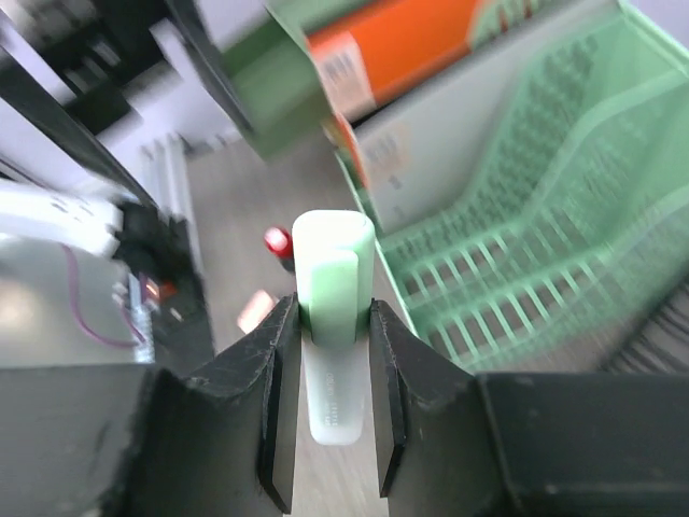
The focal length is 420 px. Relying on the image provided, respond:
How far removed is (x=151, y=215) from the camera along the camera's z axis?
590mm

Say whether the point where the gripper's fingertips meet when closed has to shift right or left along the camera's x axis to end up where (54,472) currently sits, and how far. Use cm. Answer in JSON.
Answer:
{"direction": "left", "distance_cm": 1.8}

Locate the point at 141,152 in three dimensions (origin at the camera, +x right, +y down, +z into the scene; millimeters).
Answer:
(-414, -214, 848)

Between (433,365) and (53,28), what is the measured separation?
0.312 metres

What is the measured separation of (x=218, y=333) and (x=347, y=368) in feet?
1.675

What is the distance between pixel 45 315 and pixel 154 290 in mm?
241

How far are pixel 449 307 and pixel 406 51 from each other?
0.291 m

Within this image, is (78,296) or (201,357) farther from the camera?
(78,296)

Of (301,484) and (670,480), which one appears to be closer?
(670,480)

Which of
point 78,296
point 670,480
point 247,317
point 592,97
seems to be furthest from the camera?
point 78,296

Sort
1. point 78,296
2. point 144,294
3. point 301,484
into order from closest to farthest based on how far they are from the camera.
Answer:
point 301,484
point 144,294
point 78,296

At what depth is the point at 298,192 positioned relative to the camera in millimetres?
690

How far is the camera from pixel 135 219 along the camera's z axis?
0.569m

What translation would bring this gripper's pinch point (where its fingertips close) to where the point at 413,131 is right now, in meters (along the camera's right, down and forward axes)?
(0.058, -0.120, 0.191)

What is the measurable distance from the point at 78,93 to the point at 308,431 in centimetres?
42.5

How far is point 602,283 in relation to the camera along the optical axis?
349 millimetres

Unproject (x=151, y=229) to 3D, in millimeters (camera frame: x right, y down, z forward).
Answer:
(-269, -39, 580)

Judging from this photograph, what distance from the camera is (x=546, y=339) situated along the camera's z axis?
1.492 ft

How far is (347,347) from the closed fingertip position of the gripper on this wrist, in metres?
0.016

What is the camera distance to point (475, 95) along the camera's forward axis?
340 mm

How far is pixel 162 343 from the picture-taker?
633 mm

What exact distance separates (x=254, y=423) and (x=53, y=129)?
0.953 feet

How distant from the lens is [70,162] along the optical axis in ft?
2.644

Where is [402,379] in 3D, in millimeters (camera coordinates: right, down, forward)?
(10, 22, 77)

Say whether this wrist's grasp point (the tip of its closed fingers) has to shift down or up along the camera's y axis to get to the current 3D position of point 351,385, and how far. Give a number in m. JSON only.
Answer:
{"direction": "down", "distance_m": 0.029}

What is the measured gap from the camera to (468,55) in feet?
1.009
